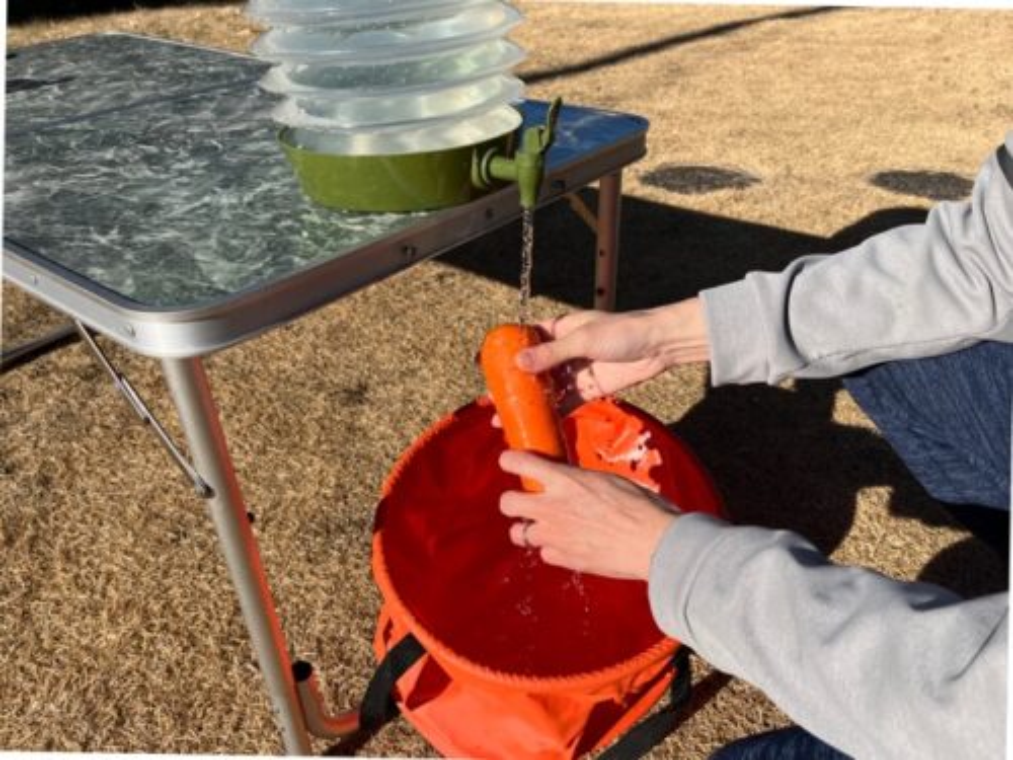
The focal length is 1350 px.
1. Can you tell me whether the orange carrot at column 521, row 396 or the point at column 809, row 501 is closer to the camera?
the orange carrot at column 521, row 396
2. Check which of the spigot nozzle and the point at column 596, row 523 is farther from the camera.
the spigot nozzle
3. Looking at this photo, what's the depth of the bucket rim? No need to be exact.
1054 mm
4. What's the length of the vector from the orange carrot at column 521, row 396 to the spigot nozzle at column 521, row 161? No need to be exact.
201 mm
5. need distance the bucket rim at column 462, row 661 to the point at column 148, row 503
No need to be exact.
603 mm
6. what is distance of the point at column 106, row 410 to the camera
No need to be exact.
1697 mm
